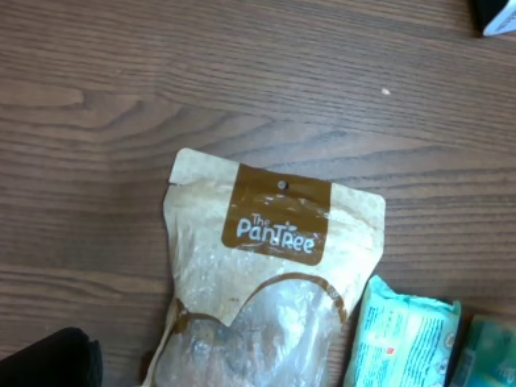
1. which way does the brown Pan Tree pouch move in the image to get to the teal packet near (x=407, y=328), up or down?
down
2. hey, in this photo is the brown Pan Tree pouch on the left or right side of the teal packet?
left
